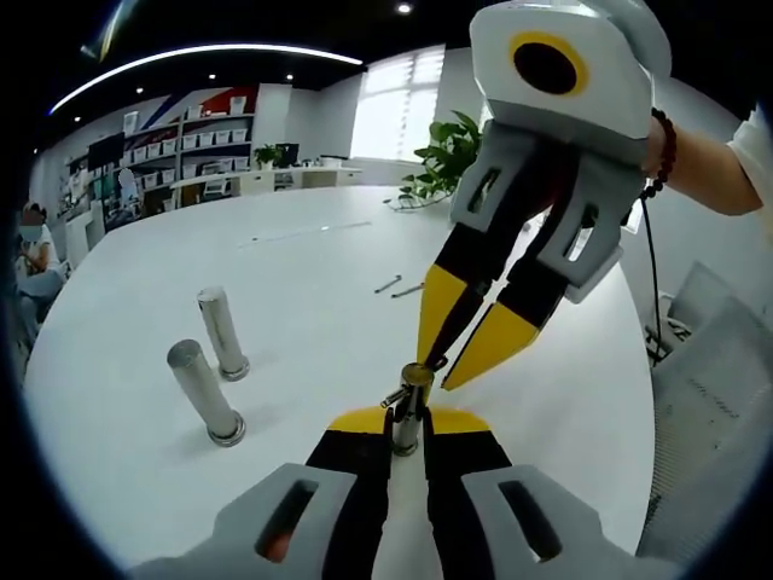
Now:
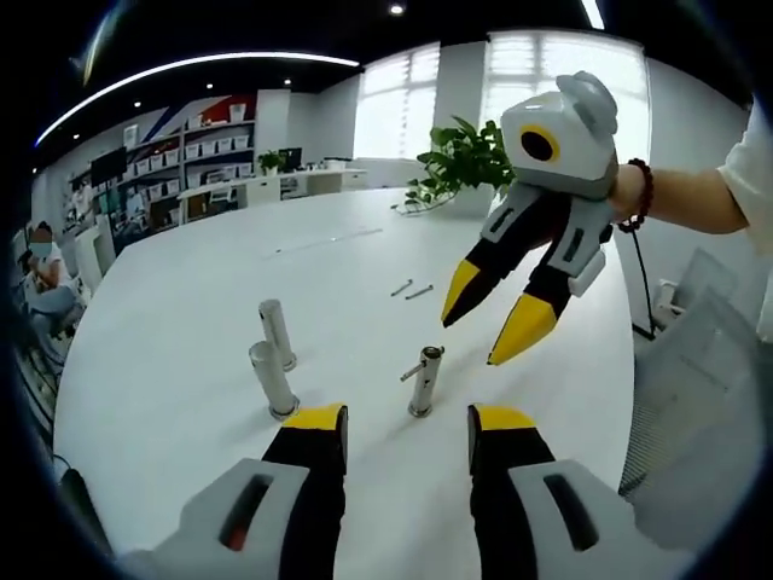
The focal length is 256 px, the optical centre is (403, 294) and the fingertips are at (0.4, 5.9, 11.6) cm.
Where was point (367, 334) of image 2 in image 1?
[340, 337]
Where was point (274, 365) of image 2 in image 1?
[202, 375]
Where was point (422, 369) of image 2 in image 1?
[405, 395]
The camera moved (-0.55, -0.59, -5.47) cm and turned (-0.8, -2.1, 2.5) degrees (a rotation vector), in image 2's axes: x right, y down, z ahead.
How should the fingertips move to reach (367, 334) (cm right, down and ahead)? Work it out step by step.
Match in image 1: (340, 337)
Lens distortion: too large to triangulate
Estimated depth ~ 26.7 cm
Right of the camera = (x - centre x) * depth / focal length = (367 - 403) * 26.7 / 256 = -3.8 cm
Down from the camera = (y - centre y) * depth / focal length = (334 - 294) * 26.7 / 256 = 4.2 cm
From the fingertips = (right, down, depth) - fingertips = (-3.8, 4.2, 26.7) - (0.4, 5.9, 11.6) = (-4.2, -1.7, 15.1) cm
Between the fingers? no
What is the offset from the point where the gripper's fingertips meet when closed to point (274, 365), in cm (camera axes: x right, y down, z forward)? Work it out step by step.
Match in image 1: (202, 375)
Lens distortion: too large to triangulate
Estimated depth ~ 14.4 cm
Right of the camera ~ -8.2 cm
Down from the camera ~ 4.6 cm
From the fingertips = (right, down, depth) - fingertips = (-8.2, 4.6, 14.4) - (0.4, 5.9, 11.6) = (-8.6, -1.3, 2.8) cm
Between the fingers? no
